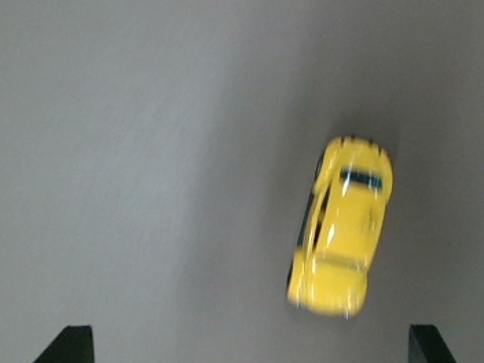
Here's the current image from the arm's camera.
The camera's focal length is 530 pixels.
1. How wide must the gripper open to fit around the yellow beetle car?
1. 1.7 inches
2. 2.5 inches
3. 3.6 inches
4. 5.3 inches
1
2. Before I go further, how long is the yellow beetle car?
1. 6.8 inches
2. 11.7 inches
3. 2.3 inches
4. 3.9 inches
4
